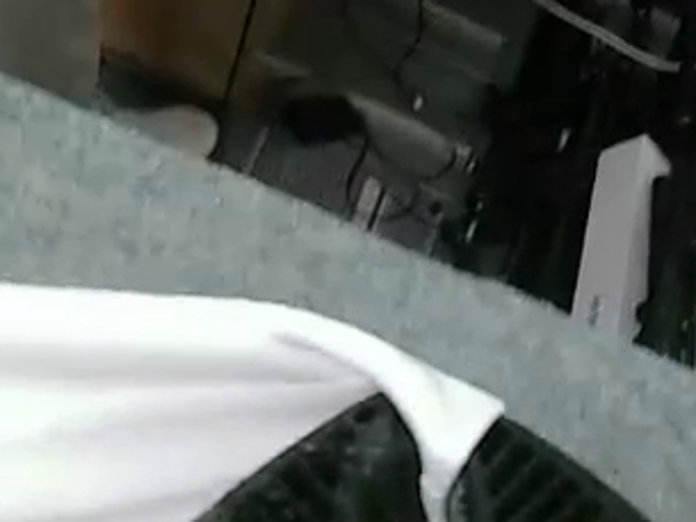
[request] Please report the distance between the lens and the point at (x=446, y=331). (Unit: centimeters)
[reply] 34.7 centimeters
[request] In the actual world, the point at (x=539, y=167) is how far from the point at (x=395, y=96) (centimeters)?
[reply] 21.8 centimeters
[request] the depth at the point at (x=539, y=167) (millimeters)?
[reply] 1293 millimeters
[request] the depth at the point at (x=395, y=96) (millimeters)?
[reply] 1375 millimeters
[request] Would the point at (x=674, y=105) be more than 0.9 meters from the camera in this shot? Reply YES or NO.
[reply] YES
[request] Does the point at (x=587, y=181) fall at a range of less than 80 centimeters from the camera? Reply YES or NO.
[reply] NO
